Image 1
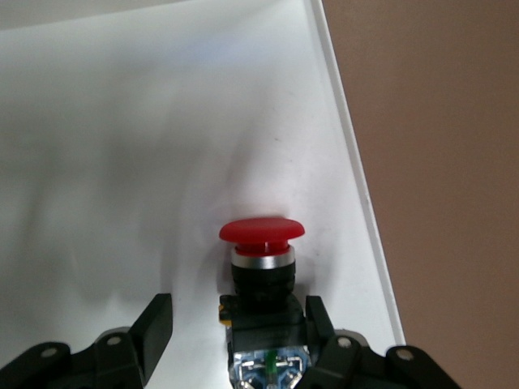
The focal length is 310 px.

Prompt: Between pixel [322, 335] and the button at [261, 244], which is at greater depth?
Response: The button at [261, 244]

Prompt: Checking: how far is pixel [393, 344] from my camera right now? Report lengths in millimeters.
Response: 191 millimetres

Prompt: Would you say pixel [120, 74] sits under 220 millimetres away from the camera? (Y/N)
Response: Y

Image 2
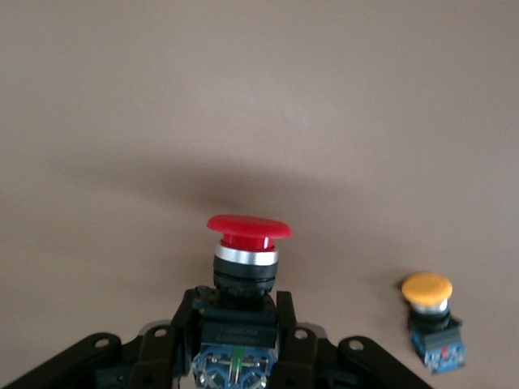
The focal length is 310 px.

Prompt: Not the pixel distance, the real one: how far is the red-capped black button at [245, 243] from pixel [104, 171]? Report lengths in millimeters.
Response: 180 millimetres

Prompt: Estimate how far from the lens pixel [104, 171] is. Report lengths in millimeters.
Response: 267 millimetres

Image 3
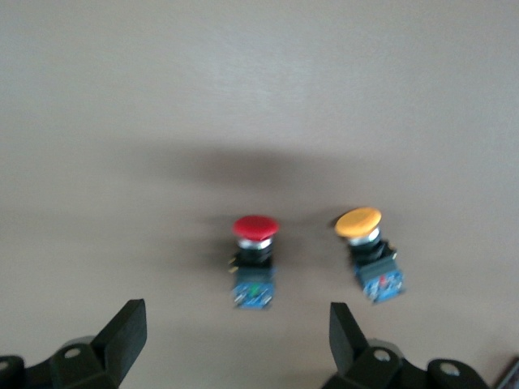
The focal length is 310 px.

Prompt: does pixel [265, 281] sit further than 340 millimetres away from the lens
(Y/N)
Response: N

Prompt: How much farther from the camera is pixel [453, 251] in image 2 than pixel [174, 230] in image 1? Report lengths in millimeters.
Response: 109 millimetres

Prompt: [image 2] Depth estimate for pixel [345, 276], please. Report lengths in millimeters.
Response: 286 millimetres

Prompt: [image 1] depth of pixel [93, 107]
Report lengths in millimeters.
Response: 171 millimetres

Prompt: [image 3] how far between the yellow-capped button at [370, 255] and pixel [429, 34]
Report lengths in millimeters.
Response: 188 millimetres

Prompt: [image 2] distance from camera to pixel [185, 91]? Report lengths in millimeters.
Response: 258 millimetres

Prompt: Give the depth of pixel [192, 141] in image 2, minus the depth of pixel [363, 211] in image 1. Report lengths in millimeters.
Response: 75 millimetres

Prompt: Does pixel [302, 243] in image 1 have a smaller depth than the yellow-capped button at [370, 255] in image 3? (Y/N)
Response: Y

